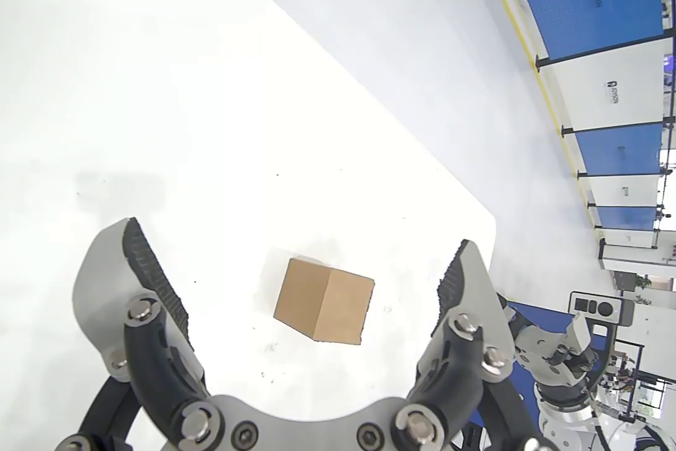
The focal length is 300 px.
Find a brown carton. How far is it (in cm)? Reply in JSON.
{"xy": [323, 303], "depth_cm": 31.5}
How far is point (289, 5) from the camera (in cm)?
113.7
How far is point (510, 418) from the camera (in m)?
0.07
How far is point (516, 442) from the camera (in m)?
0.07
